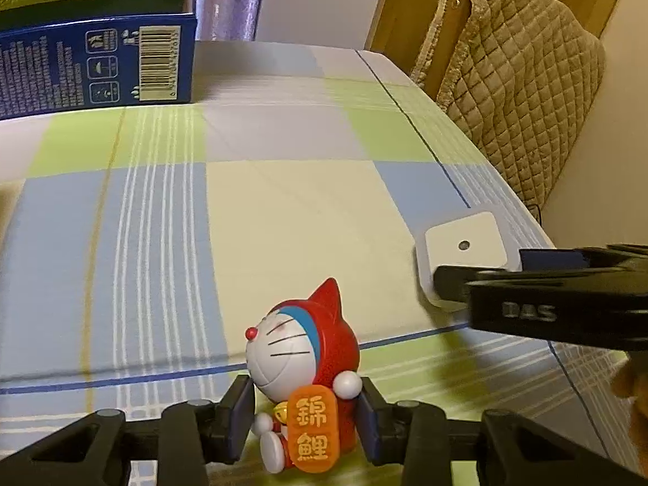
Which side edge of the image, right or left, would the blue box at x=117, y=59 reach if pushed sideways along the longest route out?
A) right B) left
A
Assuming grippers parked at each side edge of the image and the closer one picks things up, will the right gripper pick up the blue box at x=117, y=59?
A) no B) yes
A
